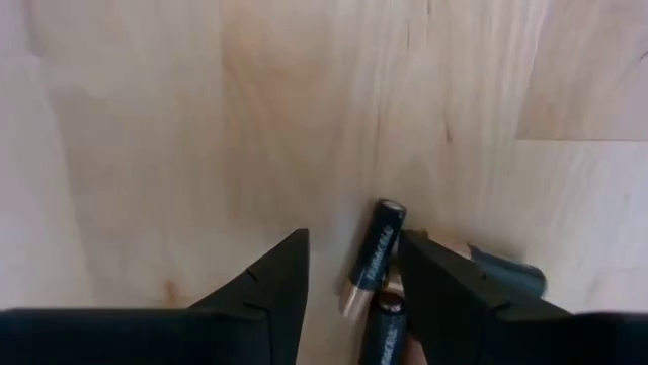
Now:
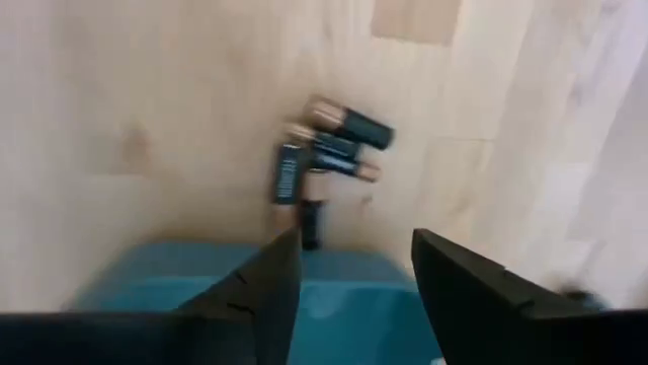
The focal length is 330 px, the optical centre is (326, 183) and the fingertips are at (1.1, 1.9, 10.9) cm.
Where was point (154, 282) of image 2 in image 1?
out of view
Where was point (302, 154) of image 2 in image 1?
[401, 316]
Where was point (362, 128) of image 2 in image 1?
[503, 278]
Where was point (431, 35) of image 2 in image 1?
[612, 132]
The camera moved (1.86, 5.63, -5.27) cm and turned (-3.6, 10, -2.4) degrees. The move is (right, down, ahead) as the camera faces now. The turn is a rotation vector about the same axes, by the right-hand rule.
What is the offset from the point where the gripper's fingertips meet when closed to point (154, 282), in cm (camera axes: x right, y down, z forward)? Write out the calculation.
In image 1: out of view, so can't triangulate
Depth ≈ 14.0 cm
Right of the camera = (x − centre x) × depth / focal length = (154 − 326) × 14.0 / 330 = -7.3 cm
Down from the camera = (y − centre y) × depth / focal length = (282 − 183) × 14.0 / 330 = 4.2 cm
From the fingertips = (right, down, depth) − fingertips = (-7.3, 4.2, 14.0) − (1.1, 1.9, 10.9) = (-8.4, 2.3, 3.1) cm
Would closing now pinch that exact spot? no
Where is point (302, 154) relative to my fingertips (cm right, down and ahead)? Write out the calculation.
In image 1: (401, 316)
Lens distortion: small
Corrected for the turn = (401, 316) rotated by (3.6, -10, 2.4) degrees = (336, 292)
Parallax in y = 292 − 154 = 138 px
Pixels from centre = 292 − 183 = 109 px
Depth = (focal length × move down − pixels from centre × move ahead) / parallax = (330 × 5.63 − 109 × (-5.27)) / 138 = (1857.9 − (-574.43)) / 138 = 2432.33 / 138 = 17.6 cm
Right of the camera = (x − centre x) × depth / focal length = (302 − 326) × 17.6 / 330 = -1.3 cm
Down from the camera = (y − centre y) × depth / focal length = (154 − 183) × 17.6 / 330 = -1.5 cm
From the fingertips = (right, down, depth) − fingertips = (-1.3, -1.5, 17.6) − (1.1, 1.9, 10.9) = (-2.4, -3.4, 6.7) cm
Would closing now pinch that exact spot? no
